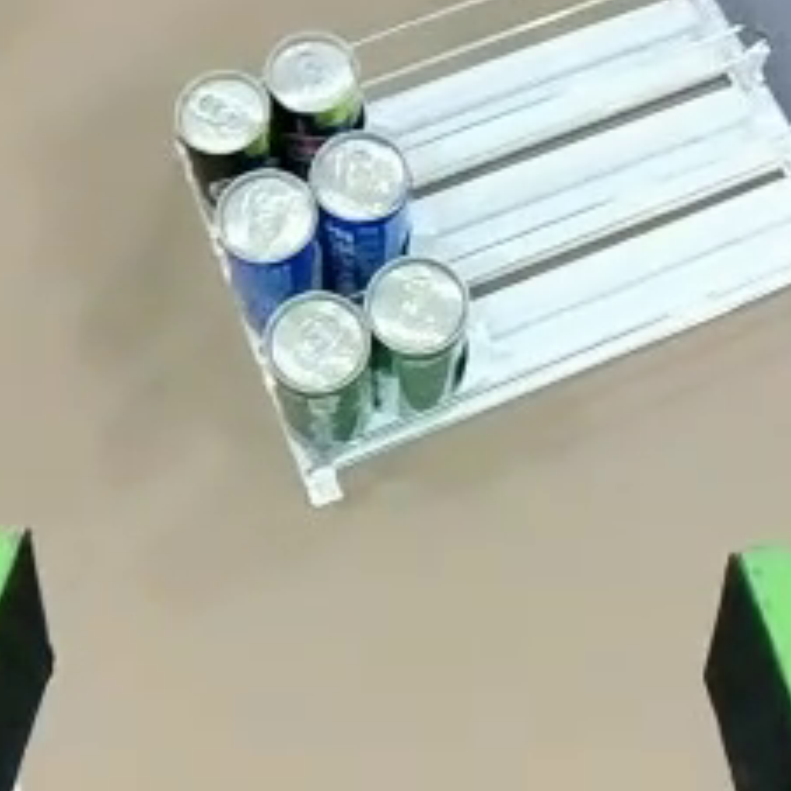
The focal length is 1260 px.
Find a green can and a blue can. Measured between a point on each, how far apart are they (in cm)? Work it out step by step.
Green can: at (316, 330), depth: about 61.4 cm
Blue can: at (365, 180), depth: about 64.6 cm
Gap in the image plane: about 7.8 cm
Depth gap = 64.6 - 61.4 = 3.2 cm
Straight-line distance = sqrt(gap in the image plane^2 + depth gap^2) = sqrt(7.8^2 + 3.2^2) = 8.4 cm
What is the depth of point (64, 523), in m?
0.722
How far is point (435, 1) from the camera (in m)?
0.855
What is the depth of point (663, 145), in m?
0.799
